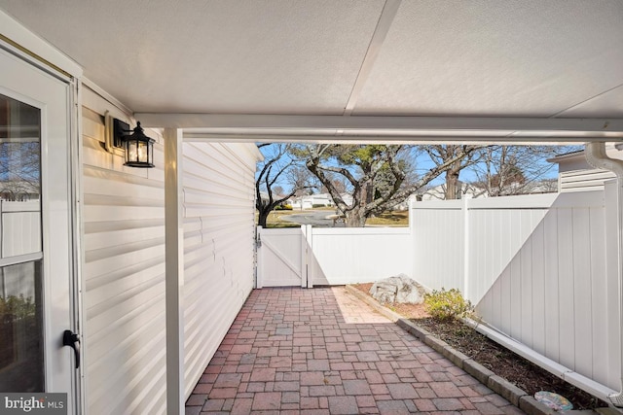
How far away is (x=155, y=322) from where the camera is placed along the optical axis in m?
2.23

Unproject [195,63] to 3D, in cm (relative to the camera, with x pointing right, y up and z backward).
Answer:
(-50, 62, -128)

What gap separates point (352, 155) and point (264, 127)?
320 inches

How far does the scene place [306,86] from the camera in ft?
4.97

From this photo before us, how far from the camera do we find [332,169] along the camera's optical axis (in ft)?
33.6

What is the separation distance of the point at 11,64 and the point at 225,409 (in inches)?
106

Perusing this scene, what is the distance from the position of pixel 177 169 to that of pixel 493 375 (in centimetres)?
331

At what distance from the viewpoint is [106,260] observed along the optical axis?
1667mm

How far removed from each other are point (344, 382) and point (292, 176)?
422 inches

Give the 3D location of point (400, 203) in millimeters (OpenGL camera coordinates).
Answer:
(3285, 144, -11031)

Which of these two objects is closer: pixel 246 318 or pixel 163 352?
pixel 163 352

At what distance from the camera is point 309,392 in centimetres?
277

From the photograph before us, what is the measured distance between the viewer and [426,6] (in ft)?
3.03

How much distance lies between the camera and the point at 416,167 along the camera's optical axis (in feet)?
35.3

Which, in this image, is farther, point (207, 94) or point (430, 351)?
point (430, 351)

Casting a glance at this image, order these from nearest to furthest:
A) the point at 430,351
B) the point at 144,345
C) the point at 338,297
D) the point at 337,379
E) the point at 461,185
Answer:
the point at 144,345
the point at 337,379
the point at 430,351
the point at 338,297
the point at 461,185

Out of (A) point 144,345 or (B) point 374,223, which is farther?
(B) point 374,223

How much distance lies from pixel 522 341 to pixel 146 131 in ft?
13.5

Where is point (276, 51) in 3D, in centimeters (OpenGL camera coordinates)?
(-14, 62, -117)

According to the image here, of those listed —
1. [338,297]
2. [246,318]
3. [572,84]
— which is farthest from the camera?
[338,297]

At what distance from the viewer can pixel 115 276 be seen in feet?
5.71

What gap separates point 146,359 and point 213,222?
1.78 meters

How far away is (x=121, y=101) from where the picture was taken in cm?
175
